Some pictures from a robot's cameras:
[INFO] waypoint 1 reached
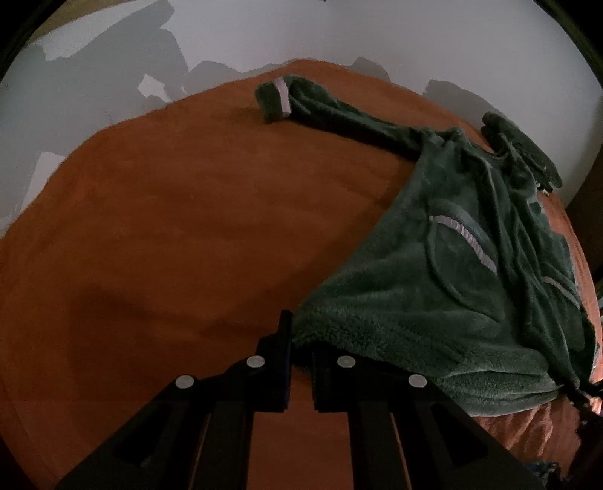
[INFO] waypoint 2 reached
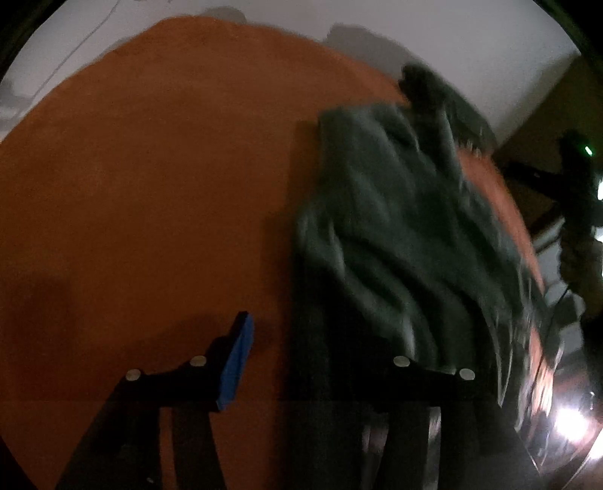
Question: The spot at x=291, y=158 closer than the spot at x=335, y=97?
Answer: yes

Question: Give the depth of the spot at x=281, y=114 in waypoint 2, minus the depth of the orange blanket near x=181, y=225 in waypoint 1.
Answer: 5.9 cm

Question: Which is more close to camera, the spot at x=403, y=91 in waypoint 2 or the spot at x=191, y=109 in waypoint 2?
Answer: the spot at x=191, y=109 in waypoint 2

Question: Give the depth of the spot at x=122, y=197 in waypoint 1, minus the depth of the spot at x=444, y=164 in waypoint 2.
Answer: -10.9 cm

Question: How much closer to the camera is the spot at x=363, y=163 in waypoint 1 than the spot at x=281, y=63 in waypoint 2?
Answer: 5.9 cm

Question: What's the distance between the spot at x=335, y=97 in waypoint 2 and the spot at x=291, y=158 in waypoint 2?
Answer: 22.4 cm

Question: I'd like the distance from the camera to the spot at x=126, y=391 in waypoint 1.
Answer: 11.1 cm

